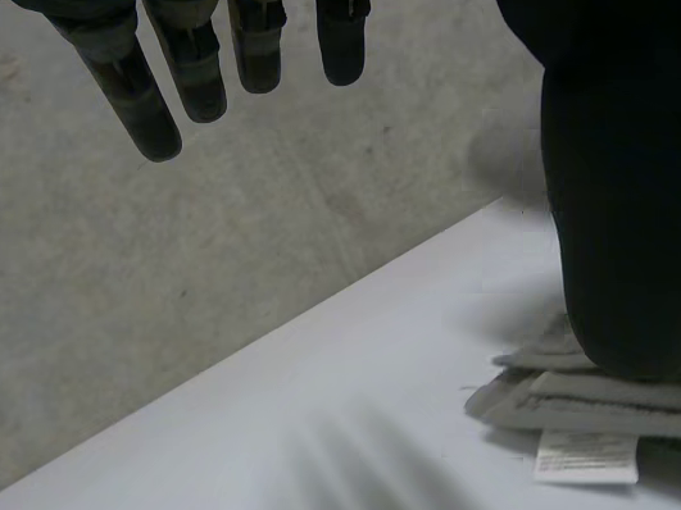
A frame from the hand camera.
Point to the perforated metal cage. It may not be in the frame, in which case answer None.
None
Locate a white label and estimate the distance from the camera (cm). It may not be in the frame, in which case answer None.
(x=586, y=455), 20 centimeters
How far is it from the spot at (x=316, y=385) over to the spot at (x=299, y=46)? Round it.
~45 centimeters
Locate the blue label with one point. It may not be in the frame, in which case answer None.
None
